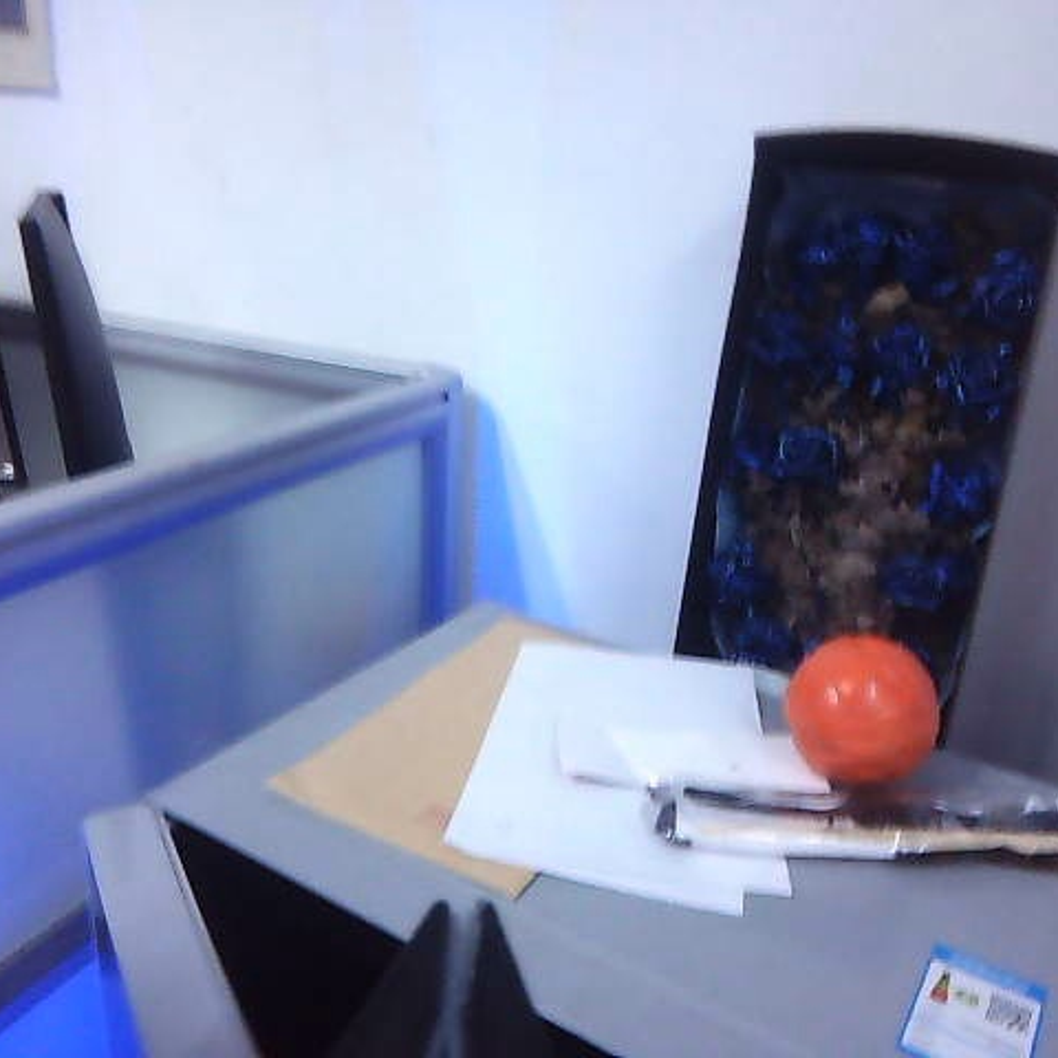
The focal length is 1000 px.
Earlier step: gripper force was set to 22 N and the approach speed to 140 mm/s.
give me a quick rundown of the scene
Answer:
It's an office corner with a grey desk against a white wall and a cubicle partition on the left. The desk has papers, some plastic-wrapped items, a round ball and a small label on it, with a tall dark box of blue flowers leaning at the back. The tips of the gripper show at the bottom edge.
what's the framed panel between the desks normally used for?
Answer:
It's a partition, normally used to divide office workspaces from each other.
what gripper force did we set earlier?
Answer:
22 N
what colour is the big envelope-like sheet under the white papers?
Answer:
It's tan, like brown kraft paper.
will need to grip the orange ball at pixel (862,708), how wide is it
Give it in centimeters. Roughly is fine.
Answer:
7
